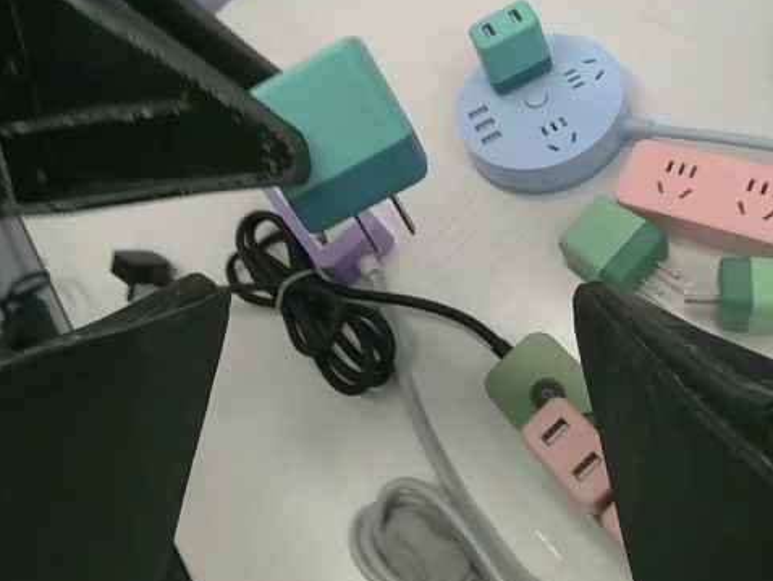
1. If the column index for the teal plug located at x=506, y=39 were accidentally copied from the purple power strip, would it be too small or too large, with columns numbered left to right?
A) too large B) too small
B) too small
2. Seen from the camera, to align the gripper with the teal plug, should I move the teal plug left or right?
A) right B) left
B) left
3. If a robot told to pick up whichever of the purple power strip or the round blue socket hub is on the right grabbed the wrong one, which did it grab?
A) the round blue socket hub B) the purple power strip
B) the purple power strip
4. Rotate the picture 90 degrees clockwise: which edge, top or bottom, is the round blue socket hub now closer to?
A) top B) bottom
B) bottom
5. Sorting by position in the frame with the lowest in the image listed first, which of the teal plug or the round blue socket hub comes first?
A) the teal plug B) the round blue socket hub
B) the round blue socket hub
